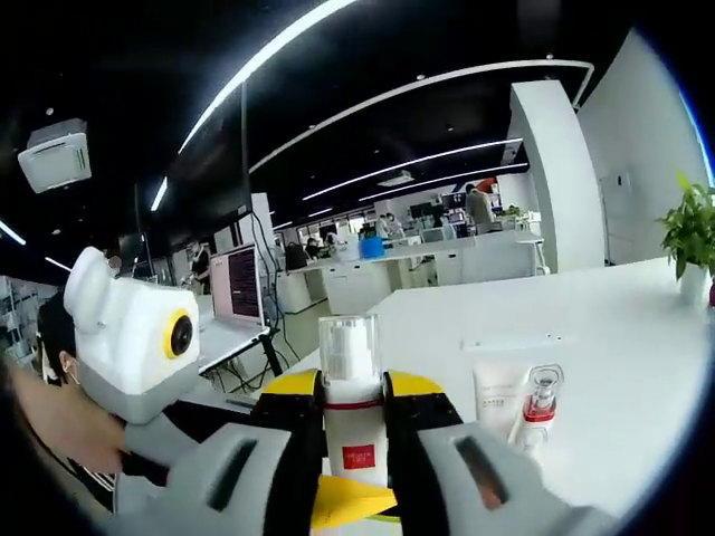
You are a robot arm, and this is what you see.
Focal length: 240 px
- pixel of the white tube: (499, 391)
- pixel of the red-collared pump bottle: (536, 402)
- pixel (210, 391) or pixel (413, 112) nearer camera: pixel (210, 391)
